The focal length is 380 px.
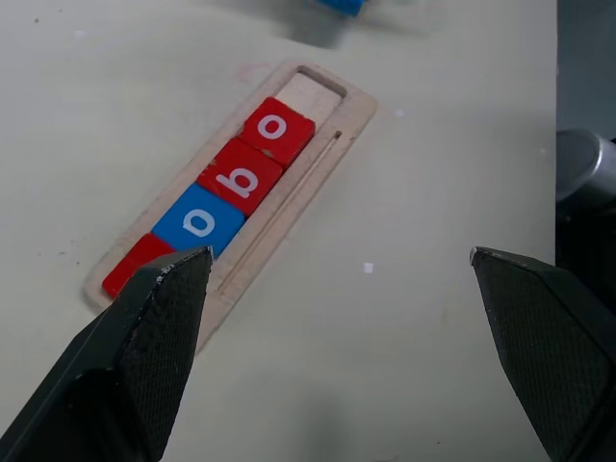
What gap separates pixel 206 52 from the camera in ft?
0.710

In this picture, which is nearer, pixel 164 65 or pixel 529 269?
pixel 529 269

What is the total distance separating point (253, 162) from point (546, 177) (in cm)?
16.2

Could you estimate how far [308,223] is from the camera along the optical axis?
188 mm

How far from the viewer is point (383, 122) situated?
212 mm

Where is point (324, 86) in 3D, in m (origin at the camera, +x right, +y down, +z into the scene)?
(0.010, -0.083, 0.215)

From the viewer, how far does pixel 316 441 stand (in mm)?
151

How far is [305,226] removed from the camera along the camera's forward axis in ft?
0.614

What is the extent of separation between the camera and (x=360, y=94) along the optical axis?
21.5 centimetres

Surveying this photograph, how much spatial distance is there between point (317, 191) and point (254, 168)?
3.3 centimetres

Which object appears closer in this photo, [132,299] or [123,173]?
[132,299]

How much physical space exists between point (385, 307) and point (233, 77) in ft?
0.489

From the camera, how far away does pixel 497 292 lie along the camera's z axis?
0.295 ft

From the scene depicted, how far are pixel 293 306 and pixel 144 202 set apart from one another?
8.7 centimetres

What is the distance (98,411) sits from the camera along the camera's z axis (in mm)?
57

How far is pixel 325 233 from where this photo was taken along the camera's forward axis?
0.187 m

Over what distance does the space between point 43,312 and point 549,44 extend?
1.072 feet

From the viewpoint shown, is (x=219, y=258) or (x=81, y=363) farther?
(x=219, y=258)

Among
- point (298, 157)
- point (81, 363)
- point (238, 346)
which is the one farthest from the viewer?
point (298, 157)

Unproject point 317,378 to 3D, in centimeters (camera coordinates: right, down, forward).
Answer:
(0.4, 6.2, 16.1)

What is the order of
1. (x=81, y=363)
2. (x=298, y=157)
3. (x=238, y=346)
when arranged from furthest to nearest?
(x=298, y=157), (x=238, y=346), (x=81, y=363)

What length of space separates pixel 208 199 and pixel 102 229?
0.050 metres

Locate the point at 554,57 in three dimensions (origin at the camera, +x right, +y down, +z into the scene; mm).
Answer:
(162, -115, 247)
